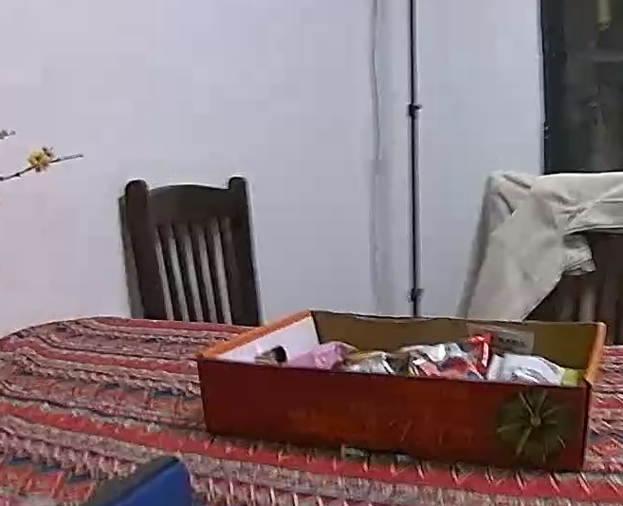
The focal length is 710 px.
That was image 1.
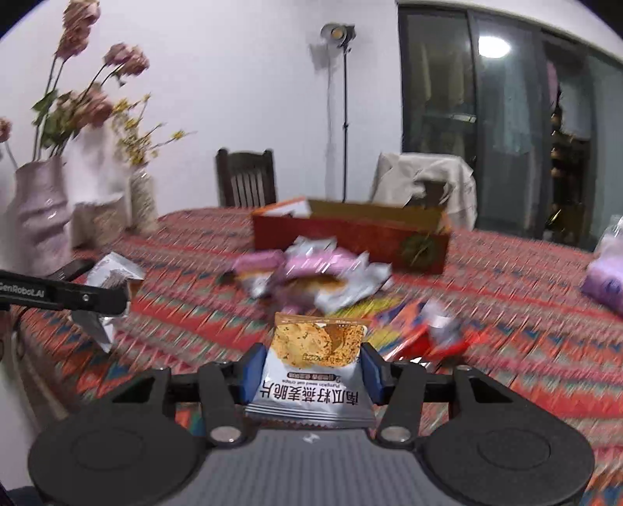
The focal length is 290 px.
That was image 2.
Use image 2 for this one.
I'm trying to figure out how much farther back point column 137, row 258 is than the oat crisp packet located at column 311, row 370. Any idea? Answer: 0.35 metres
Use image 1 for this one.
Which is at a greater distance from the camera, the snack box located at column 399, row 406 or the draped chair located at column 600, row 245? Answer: the draped chair
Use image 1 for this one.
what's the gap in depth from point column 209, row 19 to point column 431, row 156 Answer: 0.67 metres
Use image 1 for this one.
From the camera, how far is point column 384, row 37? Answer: 2.13 metres
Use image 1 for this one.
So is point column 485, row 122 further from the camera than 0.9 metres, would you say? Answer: yep
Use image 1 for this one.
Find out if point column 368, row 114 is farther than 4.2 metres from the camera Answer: nope
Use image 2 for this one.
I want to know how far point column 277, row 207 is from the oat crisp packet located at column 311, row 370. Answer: 0.48 metres
